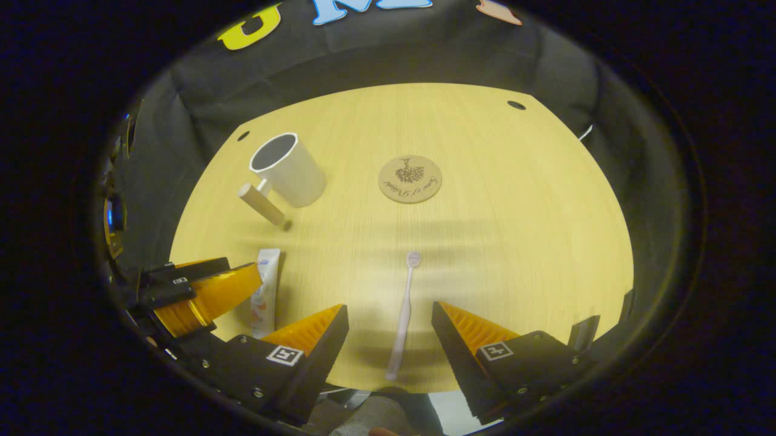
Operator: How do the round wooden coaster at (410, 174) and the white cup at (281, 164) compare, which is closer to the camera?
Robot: white cup
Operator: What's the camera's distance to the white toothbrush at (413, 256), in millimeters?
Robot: 232
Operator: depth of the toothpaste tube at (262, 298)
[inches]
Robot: 7.9
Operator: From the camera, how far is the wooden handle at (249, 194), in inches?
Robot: 7.2
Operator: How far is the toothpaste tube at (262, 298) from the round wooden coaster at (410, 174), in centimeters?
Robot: 29.3
